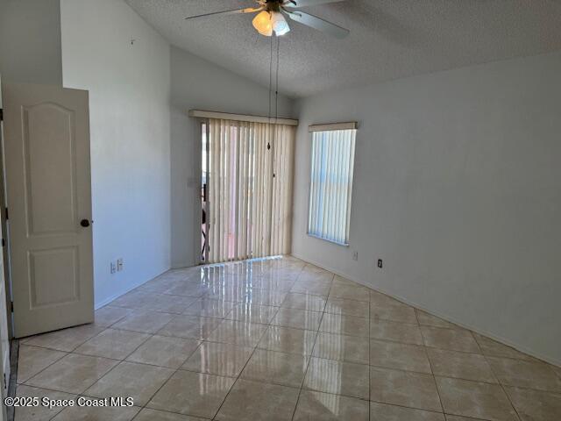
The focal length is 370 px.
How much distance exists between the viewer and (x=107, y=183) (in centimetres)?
372

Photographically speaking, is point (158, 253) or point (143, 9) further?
point (158, 253)

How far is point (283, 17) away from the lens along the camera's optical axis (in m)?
2.49

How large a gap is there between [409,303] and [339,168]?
1.88 metres

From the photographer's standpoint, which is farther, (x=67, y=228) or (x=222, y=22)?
(x=222, y=22)

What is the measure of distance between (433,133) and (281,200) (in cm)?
265

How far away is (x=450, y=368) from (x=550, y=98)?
2161 millimetres

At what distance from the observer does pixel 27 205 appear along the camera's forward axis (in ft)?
9.73

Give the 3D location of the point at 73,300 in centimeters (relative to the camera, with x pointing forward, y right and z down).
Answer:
(322, -179, 77)

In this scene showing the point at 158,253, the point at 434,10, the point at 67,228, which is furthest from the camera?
the point at 158,253

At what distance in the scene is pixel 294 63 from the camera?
4.30m

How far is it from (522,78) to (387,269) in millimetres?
2282

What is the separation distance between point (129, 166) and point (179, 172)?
3.10ft

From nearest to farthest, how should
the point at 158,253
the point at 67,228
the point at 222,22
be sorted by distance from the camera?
the point at 67,228
the point at 222,22
the point at 158,253

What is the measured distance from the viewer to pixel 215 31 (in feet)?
13.0

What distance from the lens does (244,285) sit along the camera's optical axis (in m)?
4.51

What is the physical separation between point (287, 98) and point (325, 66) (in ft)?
5.17

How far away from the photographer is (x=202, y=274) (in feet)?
16.0

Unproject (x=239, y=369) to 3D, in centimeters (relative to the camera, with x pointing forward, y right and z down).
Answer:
(270, -29, 115)

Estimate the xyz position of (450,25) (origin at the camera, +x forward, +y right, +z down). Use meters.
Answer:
(2.78, 1.27, -1.37)

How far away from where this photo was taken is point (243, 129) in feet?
17.2

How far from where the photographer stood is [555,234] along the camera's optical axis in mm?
2822

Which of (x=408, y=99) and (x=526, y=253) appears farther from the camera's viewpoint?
(x=408, y=99)
